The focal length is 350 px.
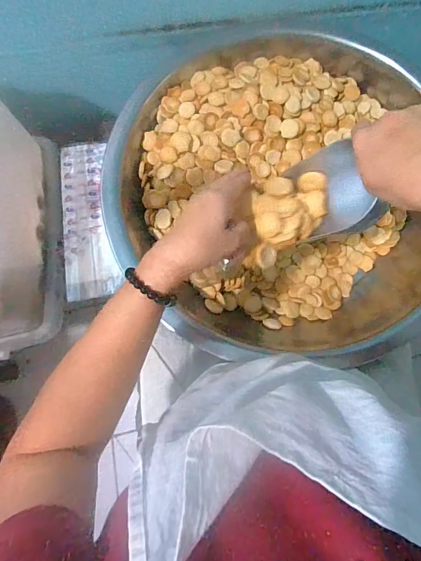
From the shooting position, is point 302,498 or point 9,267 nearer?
point 302,498

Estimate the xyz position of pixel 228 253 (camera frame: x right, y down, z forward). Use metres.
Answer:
(0.019, -0.030, 0.358)

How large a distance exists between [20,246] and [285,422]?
0.568 m

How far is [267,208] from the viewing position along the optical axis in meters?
0.398

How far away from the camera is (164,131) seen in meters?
0.639

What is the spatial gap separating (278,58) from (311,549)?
0.773 meters

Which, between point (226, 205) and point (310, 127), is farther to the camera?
point (310, 127)

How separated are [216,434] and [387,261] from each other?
22.23 inches

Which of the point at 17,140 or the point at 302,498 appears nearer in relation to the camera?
the point at 302,498

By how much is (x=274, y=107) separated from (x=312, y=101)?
7.8 centimetres

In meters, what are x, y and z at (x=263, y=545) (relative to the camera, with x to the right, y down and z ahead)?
(0.034, 0.157, 0.235)

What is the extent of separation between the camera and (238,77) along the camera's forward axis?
2.042ft

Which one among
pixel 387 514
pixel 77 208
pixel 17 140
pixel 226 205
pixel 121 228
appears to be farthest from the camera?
pixel 77 208

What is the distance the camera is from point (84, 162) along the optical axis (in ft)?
2.554

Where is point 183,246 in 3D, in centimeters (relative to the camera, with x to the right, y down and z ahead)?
(-2.3, -3.4, 33.4)

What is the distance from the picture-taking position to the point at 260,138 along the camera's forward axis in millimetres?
636

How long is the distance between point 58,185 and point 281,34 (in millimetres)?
575

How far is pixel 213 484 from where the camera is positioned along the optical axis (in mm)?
248

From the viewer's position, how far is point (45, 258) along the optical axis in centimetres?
73.2

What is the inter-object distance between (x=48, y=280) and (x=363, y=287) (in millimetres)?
625

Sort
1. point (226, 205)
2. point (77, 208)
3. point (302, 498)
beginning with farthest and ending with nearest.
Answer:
point (77, 208) > point (226, 205) > point (302, 498)

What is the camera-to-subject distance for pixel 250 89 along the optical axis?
0.611 m

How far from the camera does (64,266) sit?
75.1cm
